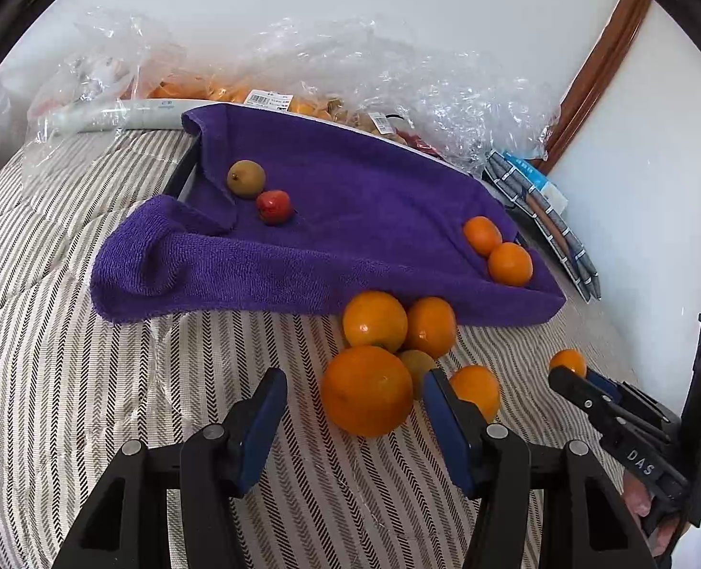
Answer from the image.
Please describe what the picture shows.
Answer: The picture shows a black gripper with blue pads facing a group of orange fruits on a striped cloth, with a purple towel holding more fruit and clear plastic bags behind it.
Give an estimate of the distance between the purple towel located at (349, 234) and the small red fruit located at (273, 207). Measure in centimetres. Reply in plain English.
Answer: About 6.0 cm.
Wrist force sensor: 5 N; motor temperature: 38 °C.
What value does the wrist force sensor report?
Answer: 5 N
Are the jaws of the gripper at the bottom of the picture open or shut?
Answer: They are open.
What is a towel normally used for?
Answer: A towel is normally used for drying or wiping things.
